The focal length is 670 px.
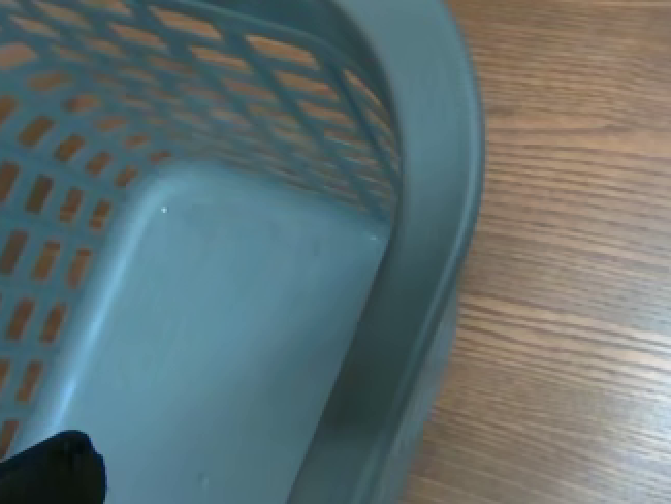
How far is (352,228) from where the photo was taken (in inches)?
16.89

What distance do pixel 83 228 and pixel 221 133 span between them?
0.138m

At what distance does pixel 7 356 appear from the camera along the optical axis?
1.413 ft

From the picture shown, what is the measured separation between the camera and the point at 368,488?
0.134 m

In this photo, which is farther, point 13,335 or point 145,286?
point 145,286

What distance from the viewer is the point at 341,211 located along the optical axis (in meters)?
0.426

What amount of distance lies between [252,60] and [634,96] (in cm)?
27.2

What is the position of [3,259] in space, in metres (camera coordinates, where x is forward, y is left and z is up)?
(0.406, 0.179, -0.004)

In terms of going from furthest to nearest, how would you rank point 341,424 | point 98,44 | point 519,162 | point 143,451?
point 143,451
point 519,162
point 98,44
point 341,424

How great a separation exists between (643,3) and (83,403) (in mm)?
447

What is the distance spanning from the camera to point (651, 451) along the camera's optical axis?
0.358 metres

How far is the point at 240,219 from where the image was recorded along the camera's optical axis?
0.459 metres

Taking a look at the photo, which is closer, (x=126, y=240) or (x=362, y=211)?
(x=362, y=211)

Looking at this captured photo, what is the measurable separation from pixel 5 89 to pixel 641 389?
0.372m

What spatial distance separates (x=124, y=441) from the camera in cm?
46.1

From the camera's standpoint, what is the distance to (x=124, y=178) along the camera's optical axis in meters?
0.461

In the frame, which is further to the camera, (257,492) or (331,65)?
(257,492)

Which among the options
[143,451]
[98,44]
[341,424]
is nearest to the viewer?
[341,424]

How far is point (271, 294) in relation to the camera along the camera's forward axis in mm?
443

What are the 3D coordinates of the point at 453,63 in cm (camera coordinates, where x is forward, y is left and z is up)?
(14.3, -2.6, 4.1)

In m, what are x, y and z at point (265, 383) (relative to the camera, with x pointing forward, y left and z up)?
(0.435, 0.041, -0.082)

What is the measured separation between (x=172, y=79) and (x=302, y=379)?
20.4cm

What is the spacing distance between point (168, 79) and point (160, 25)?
0.068m
